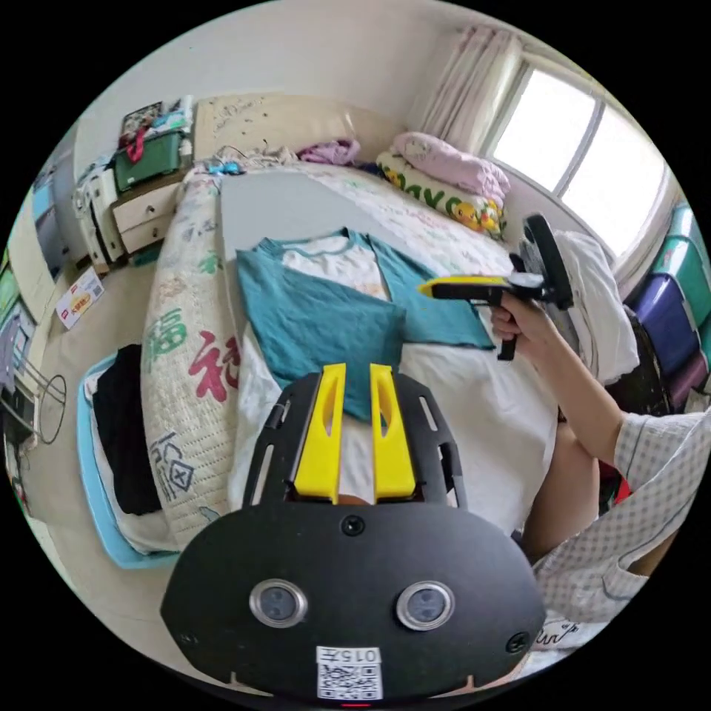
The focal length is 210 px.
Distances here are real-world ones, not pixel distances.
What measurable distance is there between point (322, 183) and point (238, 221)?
0.619 metres

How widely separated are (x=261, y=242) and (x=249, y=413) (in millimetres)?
326

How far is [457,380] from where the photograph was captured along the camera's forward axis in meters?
0.276

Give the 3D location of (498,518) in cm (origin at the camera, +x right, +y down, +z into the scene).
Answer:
(18.0, 19.9, 18.0)

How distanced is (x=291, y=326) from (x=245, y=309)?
65 mm

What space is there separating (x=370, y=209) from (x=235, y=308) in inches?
24.95

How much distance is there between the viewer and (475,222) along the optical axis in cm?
94.0

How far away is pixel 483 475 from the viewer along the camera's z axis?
0.210m

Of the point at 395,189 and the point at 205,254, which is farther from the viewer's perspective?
the point at 395,189

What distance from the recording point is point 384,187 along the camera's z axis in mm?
970

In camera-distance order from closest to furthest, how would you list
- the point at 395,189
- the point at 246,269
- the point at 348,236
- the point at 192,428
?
the point at 192,428 < the point at 246,269 < the point at 348,236 < the point at 395,189

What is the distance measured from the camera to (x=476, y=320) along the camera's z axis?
1.207 ft

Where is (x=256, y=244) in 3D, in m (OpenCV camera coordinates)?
(-0.202, -0.233, 0.348)

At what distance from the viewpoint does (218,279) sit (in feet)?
0.968

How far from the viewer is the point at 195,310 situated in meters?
0.253

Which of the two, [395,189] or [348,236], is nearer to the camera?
[348,236]

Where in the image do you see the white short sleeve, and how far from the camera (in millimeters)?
(348, 315), 286 millimeters

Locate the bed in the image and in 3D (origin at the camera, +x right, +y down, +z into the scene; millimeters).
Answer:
(474, 414), at (160, 72, 253)

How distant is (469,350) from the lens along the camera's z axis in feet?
1.044
